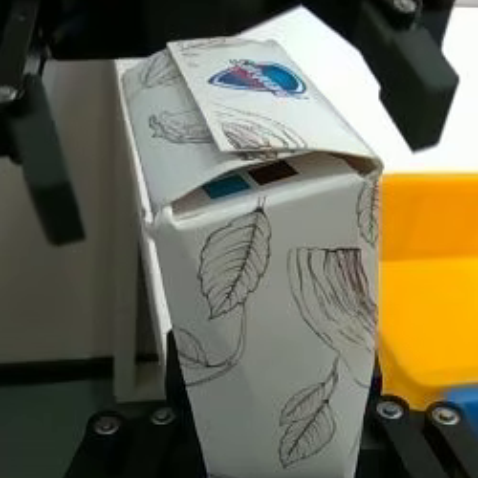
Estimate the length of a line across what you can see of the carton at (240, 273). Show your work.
Actual size ≈ 3.2 cm
Opposite edges: (165, 289), (375, 247)
Apparent size = sqrt((375 - 165)^2 + (289 - 247)^2) = 214 px
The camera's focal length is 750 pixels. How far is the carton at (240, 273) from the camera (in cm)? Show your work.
Distance = focal length * actual size / apparent size = 750 * 3.2 / 214 = 11.2 cm
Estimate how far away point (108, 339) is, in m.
1.239
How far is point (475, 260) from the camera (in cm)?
55.1
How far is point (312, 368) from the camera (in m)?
0.124
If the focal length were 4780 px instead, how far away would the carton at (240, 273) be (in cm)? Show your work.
Distance = focal length * actual size / apparent size = 4780 * 3.2 / 214 = 71.5 cm
